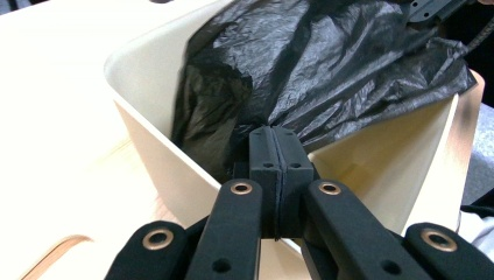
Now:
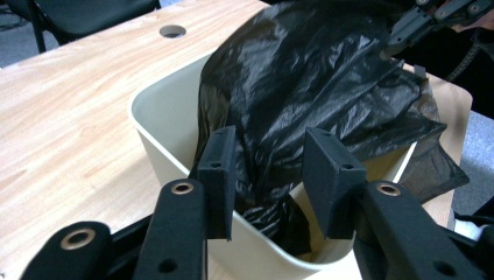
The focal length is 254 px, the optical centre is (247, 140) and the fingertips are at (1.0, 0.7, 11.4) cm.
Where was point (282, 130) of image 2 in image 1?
[288, 109]
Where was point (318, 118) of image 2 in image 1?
[330, 93]
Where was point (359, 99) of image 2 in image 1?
[381, 71]
